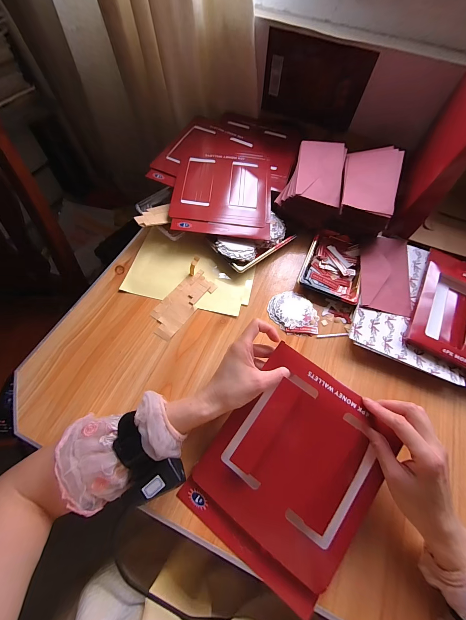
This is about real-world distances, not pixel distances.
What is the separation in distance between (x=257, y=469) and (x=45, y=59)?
1.19 m

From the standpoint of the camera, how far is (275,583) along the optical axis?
0.987ft

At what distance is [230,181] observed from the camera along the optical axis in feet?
1.84

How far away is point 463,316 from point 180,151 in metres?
0.66

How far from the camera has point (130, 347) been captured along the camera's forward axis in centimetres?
42.3

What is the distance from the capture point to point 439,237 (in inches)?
22.08

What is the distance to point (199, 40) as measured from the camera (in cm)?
59.5

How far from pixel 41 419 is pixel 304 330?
1.390 ft

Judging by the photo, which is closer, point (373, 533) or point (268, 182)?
point (373, 533)

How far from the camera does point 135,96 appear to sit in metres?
0.69

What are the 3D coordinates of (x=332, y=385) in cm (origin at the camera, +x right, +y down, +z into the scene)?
(13.2, 10.1, 34.1)

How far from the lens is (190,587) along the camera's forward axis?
347 millimetres

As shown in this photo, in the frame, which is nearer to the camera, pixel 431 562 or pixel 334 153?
pixel 431 562

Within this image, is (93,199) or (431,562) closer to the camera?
(431,562)

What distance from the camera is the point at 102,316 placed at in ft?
1.47

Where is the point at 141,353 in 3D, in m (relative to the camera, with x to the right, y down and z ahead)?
(-0.149, 0.072, 0.420)

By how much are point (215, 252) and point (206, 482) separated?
376 millimetres

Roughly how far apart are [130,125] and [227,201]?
0.61 meters

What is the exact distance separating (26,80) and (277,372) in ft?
3.61

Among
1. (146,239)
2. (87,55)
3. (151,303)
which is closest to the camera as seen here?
(151,303)

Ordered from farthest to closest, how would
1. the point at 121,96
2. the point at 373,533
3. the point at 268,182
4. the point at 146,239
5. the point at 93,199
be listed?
1. the point at 93,199
2. the point at 121,96
3. the point at 268,182
4. the point at 146,239
5. the point at 373,533

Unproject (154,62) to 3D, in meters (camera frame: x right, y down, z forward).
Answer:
(-0.183, -0.578, 0.601)

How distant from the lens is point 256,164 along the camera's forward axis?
23.12 inches
